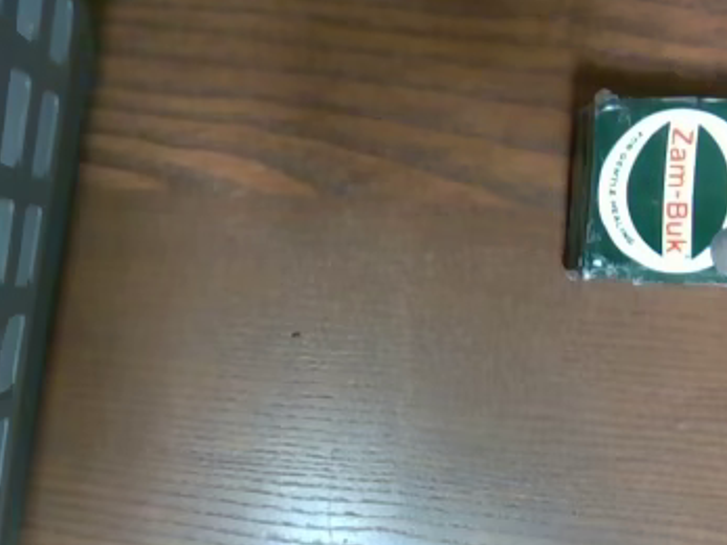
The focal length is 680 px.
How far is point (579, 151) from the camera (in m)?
0.24
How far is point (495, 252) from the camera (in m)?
0.26
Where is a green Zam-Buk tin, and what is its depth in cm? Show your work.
Location: (671, 166)
Edges: (667, 281), (674, 98)
Span in the image = sqrt((674 - 667)^2 + (281 - 98)^2) = 183 px
Actual span: about 6.2 cm
Distance from the camera = focal length * actual span / span in the image = 680 * 6.2 / 183 = 23.0 cm
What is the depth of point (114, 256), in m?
0.27
